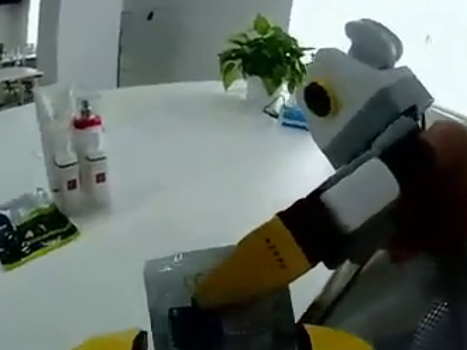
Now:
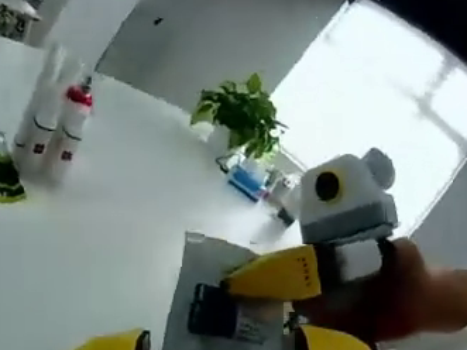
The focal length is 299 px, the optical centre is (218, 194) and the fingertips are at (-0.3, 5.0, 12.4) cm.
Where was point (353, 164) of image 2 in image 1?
[333, 58]
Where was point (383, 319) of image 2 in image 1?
[457, 222]
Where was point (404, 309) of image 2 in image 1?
out of view
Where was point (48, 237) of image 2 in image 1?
[110, 257]
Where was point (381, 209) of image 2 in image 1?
[390, 99]
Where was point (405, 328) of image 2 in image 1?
out of view
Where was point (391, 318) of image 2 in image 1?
[465, 216]
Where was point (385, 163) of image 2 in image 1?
[375, 36]
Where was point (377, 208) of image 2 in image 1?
[384, 99]
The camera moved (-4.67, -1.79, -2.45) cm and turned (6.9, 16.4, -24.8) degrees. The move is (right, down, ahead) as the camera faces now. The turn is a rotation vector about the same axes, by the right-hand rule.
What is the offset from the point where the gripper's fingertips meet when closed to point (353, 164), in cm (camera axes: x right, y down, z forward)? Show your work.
Same point in image 1: (333, 58)
Lens distortion: too large to triangulate
Depth: about 21.3 cm
Right of the camera: about 10.4 cm
Down from the camera: about -2.3 cm
From the fingertips = (right, down, depth) - fingertips = (10.4, -2.3, 21.3) - (-0.3, 5.0, 12.4) = (10.7, -7.3, 8.9) cm
Between the fingers? no
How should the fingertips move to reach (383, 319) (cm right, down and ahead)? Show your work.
Same point in image 1: (457, 222)
Lens distortion: too large to triangulate
Depth: about 18.4 cm
Right of the camera: about 12.3 cm
Down from the camera: about 9.3 cm
From the fingertips = (right, down, depth) - fingertips = (12.3, 9.3, 18.4) - (-0.3, 5.0, 12.4) = (12.6, 4.3, 6.0) cm
Between the fingers? no
